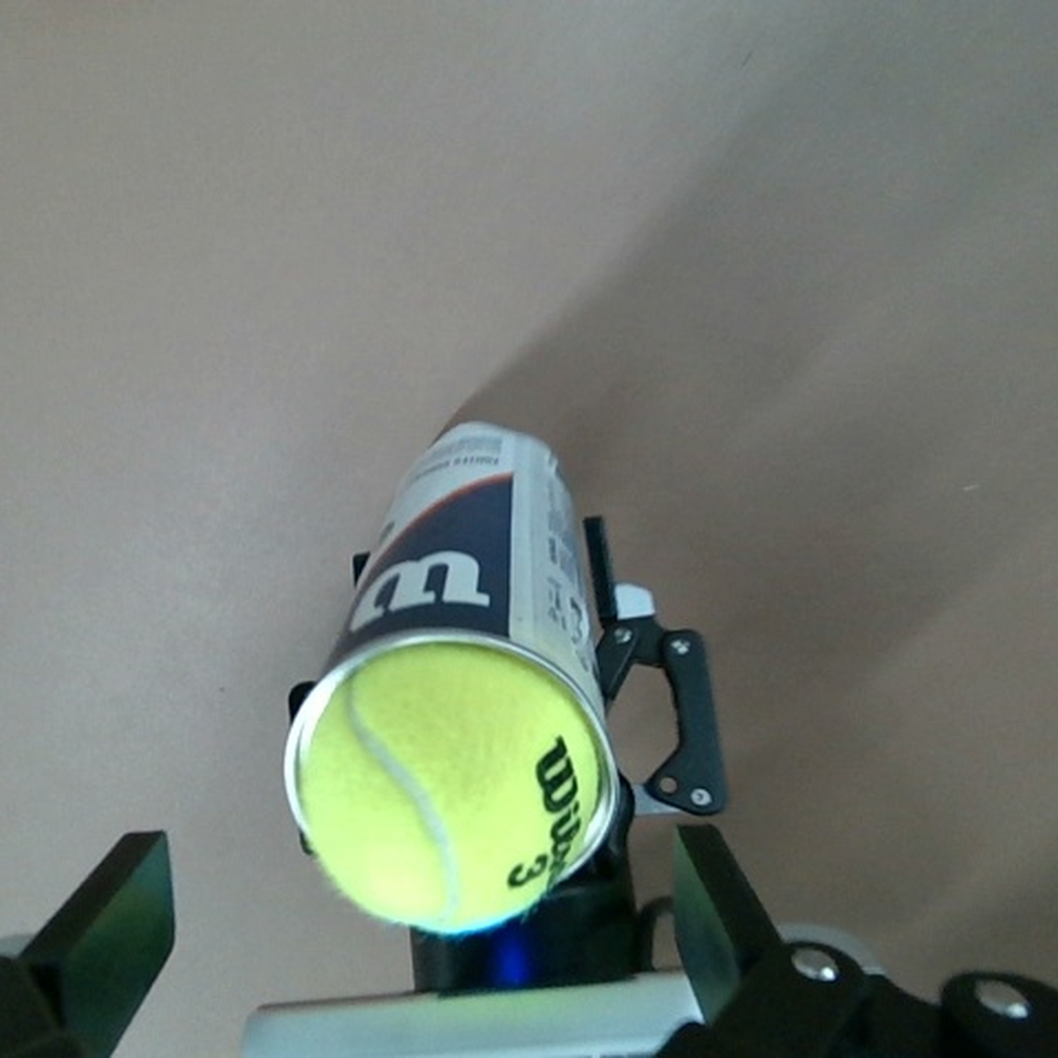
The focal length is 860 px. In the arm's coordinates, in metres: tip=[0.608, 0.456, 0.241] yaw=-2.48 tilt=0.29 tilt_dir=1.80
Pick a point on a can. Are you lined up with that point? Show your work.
Can: pixel (463, 583)
Going straight down, the gripper lands at: (431, 817)
Error right in the picture ~ 0.001 m
Error up in the picture ~ 0.031 m
Picture right, in the arm's axes = (cos(yaw), sin(yaw)) = (cos(-2.48), sin(-2.48)) = (-0.789, -0.614)
Picture up, in the arm's axes = (-sin(yaw), cos(yaw)) = (0.614, -0.789)
Move = error right * picture right + error up * picture up = 0.001 * (-0.789, -0.614) + 0.031 * (0.614, -0.789) = (0.018, -0.025) m
Target = tip + move = (0.608, 0.456) + (0.018, -0.025) = (0.626, 0.431) m
Length of the move = sqrt(0.018**2 + (-0.025)**2) = 0.031 m
Lined up (within 0.02 m)? 0.031 >= 0.02, so no
